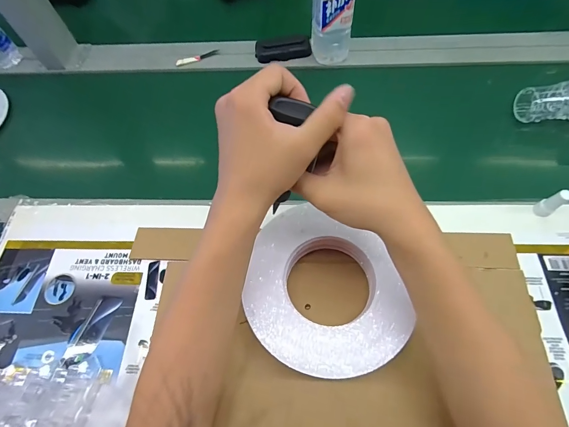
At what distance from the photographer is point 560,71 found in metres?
0.562

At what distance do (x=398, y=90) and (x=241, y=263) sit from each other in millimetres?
543

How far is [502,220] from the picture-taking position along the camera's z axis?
44.2 centimetres

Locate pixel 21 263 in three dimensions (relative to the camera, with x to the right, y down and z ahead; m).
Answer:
(-0.378, 0.072, 0.457)

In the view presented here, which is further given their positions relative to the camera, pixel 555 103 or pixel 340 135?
pixel 555 103

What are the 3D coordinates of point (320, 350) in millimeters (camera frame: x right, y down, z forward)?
(37, 140, 326)

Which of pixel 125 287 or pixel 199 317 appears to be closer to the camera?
pixel 199 317

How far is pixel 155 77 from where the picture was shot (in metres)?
0.892

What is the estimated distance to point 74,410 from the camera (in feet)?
1.123

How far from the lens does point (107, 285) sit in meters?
0.431

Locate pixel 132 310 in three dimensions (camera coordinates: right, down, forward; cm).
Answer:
(-19.8, 12.7, 41.4)

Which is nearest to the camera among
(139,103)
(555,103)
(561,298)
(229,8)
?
(561,298)

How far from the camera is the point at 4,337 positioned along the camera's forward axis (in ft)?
1.348

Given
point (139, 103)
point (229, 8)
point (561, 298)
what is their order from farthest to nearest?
point (139, 103) > point (229, 8) > point (561, 298)

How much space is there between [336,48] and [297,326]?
19.47 inches

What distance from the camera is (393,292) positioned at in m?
0.343

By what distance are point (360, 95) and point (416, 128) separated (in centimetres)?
13.7

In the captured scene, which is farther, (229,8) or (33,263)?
(229,8)

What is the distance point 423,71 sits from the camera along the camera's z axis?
0.615 m

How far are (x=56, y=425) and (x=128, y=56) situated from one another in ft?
2.000

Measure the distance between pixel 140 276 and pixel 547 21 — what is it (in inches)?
53.53

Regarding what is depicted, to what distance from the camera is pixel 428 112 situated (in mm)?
650

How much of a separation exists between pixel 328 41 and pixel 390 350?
511 millimetres
